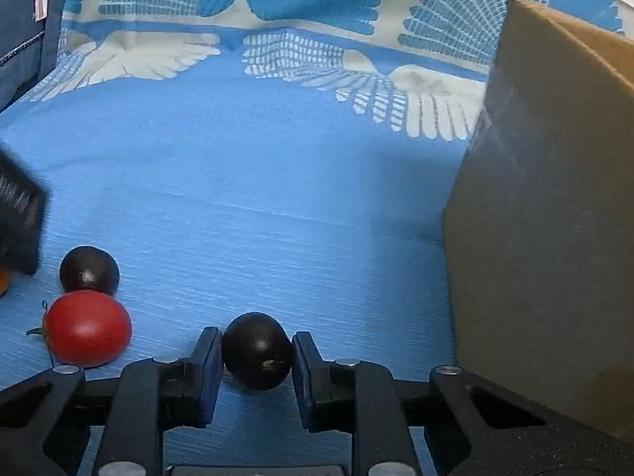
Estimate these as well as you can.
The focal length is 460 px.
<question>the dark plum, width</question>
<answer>2.5 cm</answer>
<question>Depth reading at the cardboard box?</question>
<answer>9.8 cm</answer>
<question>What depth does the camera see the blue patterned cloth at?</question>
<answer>25.8 cm</answer>
